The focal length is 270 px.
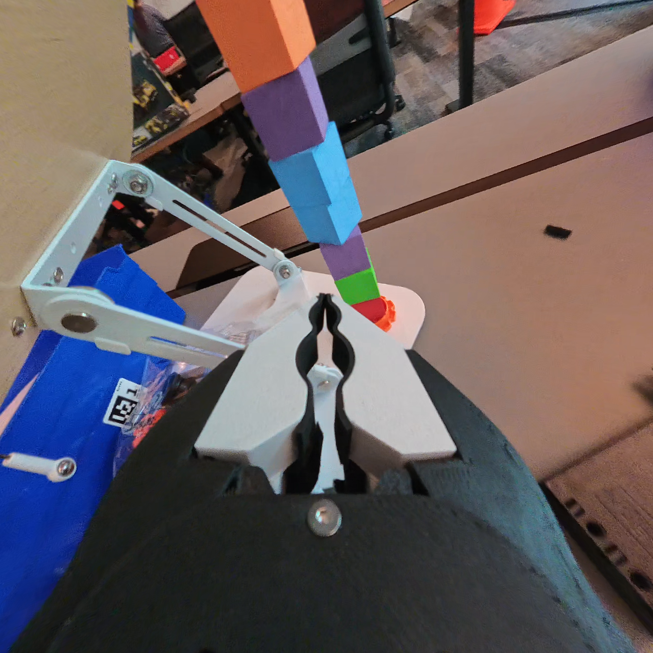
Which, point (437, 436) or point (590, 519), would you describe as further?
point (590, 519)

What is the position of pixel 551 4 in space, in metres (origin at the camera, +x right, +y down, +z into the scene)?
(1.641, -2.347, 1.995)

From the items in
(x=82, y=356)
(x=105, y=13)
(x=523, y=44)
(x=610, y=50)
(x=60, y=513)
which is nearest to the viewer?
(x=105, y=13)

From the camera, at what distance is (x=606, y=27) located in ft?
5.169

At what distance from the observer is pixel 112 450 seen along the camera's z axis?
0.231 metres

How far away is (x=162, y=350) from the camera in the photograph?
124mm

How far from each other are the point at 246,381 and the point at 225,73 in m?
2.251

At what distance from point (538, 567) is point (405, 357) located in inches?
2.18

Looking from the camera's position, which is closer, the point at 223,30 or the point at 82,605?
the point at 82,605

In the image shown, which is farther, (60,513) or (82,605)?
(60,513)

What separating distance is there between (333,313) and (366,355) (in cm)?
3.3

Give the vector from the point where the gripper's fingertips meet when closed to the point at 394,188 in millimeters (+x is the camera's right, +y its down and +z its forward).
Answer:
(80, -147, 171)

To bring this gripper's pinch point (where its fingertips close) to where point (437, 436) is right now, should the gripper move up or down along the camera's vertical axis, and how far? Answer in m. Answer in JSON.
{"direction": "down", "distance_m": 0.042}

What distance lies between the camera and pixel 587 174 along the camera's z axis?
0.229 metres

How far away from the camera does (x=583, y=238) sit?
20.1 centimetres

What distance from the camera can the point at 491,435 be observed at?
2.65 inches

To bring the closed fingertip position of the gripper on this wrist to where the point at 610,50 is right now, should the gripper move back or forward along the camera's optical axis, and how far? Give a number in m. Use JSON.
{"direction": "forward", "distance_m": 0.153}

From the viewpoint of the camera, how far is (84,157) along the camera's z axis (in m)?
0.139

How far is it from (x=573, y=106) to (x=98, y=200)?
43.0 cm

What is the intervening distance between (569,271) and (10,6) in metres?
0.290

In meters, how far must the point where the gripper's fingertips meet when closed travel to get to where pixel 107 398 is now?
0.219

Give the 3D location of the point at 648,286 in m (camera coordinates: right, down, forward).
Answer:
(0.198, -0.025, 0.169)

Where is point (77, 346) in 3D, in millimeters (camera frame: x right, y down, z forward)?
(-197, 16, 217)

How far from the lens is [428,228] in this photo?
26.7cm

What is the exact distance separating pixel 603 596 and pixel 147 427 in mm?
273

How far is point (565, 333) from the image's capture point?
0.172m

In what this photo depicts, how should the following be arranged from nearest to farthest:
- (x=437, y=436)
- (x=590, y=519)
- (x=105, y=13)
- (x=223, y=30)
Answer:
(x=437, y=436), (x=223, y=30), (x=590, y=519), (x=105, y=13)
